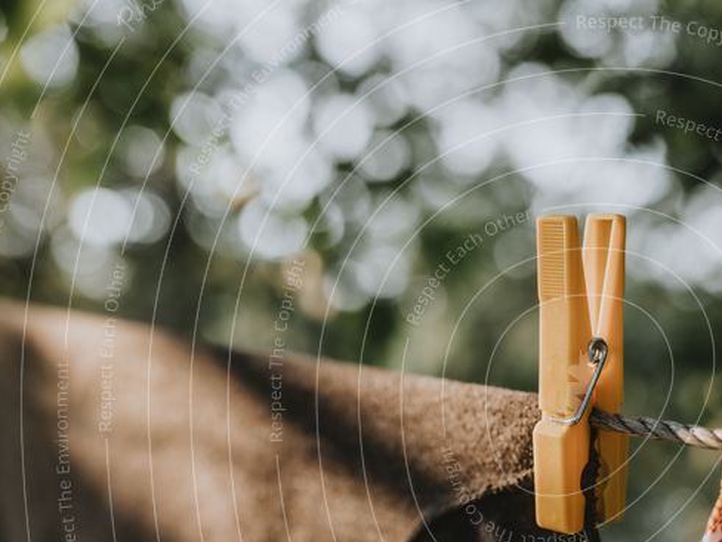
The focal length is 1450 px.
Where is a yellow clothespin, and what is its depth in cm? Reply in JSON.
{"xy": [580, 369], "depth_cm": 31.7}
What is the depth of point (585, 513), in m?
0.323
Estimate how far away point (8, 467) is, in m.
0.412
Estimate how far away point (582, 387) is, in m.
0.319
